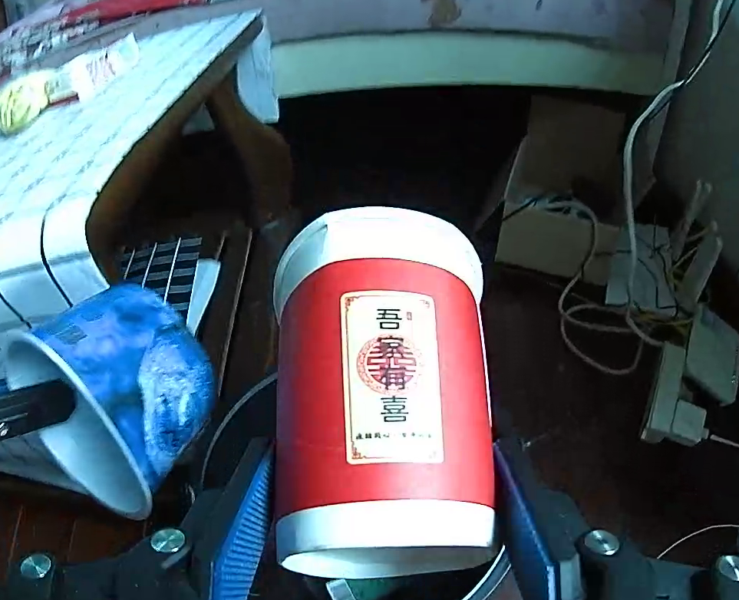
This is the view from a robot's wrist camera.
### I want to know how far the spot at pixel column 484, row 380 is from the camera. Use millimetres. Just the number.
110

### how far away is the spot at pixel column 354, row 150 from the camera in this shot
Use millimetres. Just the number.
1098

### Of the spot at pixel column 649, row 347 and the spot at pixel column 588, row 456, which has the smaller depth?
spot at pixel column 588, row 456

### If I'm looking through this camera, how far away is the spot at pixel column 267, row 263? Use millimetres. Just the number.
713

### From the camera, how far is the spot at pixel column 179, row 202? Use millimetres. Just the number.
837

### Quick one: depth of the spot at pixel column 513, row 271? Use millimetres. Just the number.
774

### Give the 3D distance separating the spot at pixel column 179, row 202 and the spot at pixel column 513, row 271. Use millimetres. Just the number.
623

### Between the spot at pixel column 649, row 347 and the spot at pixel column 484, row 380, what's the distance? Use millimetres. Just the number.
658

